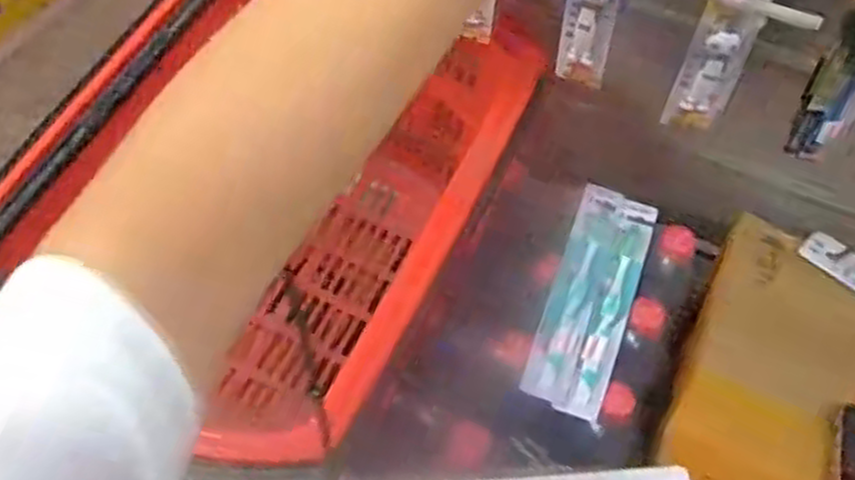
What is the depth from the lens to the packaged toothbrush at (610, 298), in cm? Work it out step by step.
Edge pixels: (645, 205), (573, 416)
Actual size across the view ≈ 19.1 cm
Apparent size = √((645 - 573)² + (416 - 205)²) = 223 px
Focal length ≈ 780 px
Distance from the camera = focal length · actual size / apparent size = 780 · 19.1 / 223 = 66.8 cm
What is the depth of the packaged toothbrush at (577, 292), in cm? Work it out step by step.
Edge pixels: (609, 189), (540, 398)
Actual size across the view ≈ 19.0 cm
Apparent size = √((609 - 540)² + (398 - 189)²) = 220 px
Distance from the camera = focal length · actual size / apparent size = 780 · 19.0 / 220 = 67.4 cm
